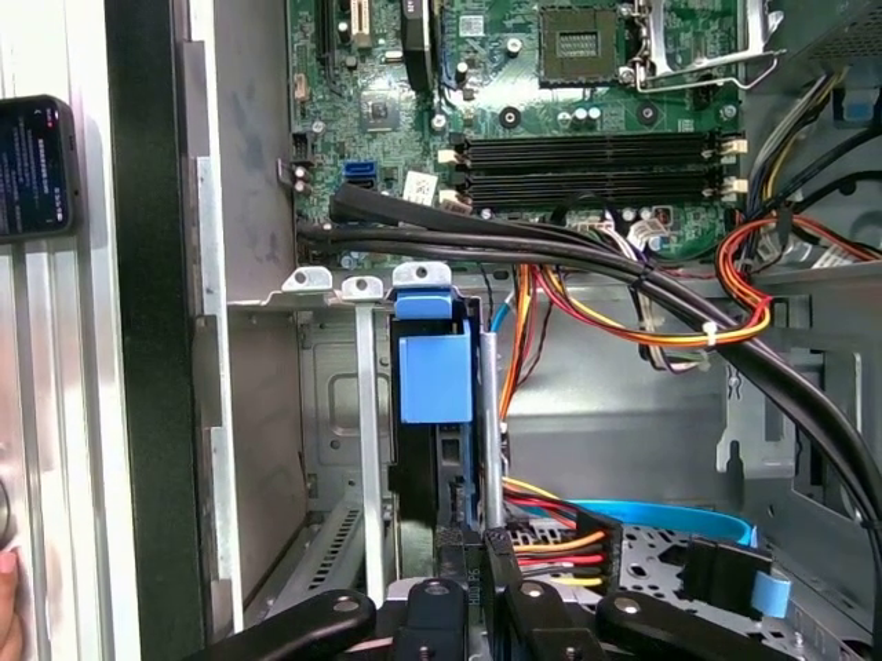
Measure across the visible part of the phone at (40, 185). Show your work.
Actual size ≈ 7.9 cm
Edges: (40, 95), (40, 236)
Size in pixels = 236 − 95 = 141 px
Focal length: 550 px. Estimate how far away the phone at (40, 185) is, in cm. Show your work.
Distance = focal length × actual size / size in pixels = 550 × 7.9 / 141 = 30.8 cm
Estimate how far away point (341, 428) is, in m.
0.32
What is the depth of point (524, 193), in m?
0.29
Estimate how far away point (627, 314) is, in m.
0.32
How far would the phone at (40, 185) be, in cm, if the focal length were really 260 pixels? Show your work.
Distance = focal length × actual size / size in pixels = 260 × 7.9 / 141 = 14.6 cm
